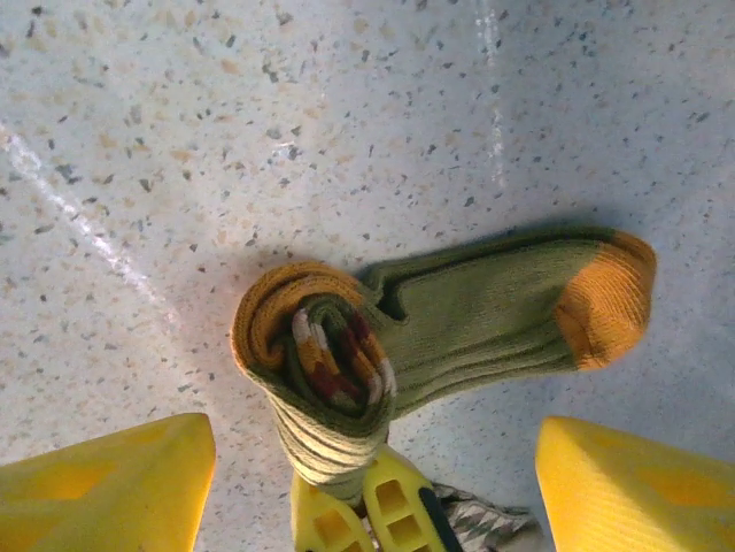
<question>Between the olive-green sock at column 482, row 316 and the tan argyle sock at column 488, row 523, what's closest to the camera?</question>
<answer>The olive-green sock.</answer>
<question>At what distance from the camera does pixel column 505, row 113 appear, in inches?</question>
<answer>Roughly 5.7 in.</answer>
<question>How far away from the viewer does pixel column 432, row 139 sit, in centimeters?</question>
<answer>Roughly 14.1 cm.</answer>
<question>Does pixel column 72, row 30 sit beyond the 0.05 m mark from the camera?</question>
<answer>Yes.</answer>
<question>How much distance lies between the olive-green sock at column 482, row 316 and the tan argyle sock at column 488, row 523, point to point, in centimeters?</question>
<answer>Roughly 23.0 cm.</answer>
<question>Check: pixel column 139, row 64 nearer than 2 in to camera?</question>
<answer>No.</answer>
